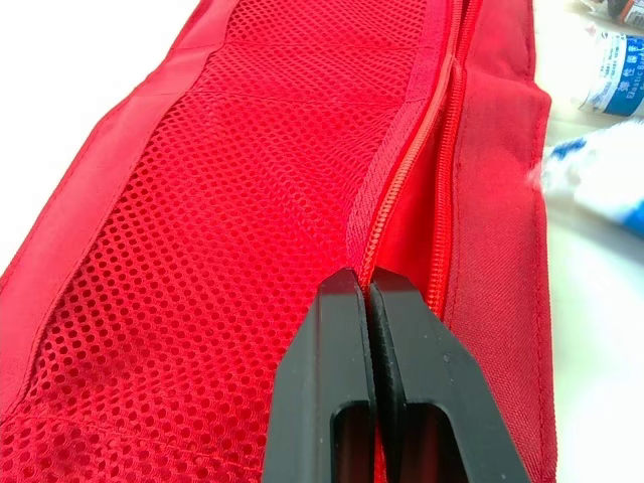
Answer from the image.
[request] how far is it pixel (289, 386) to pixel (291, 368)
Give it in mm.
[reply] My estimate is 3 millimeters.
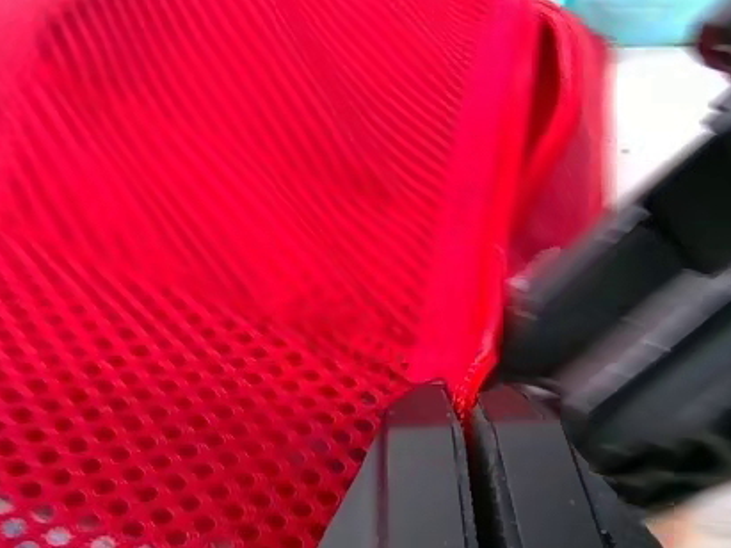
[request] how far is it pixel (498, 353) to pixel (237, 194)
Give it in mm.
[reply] My estimate is 59 millimeters.
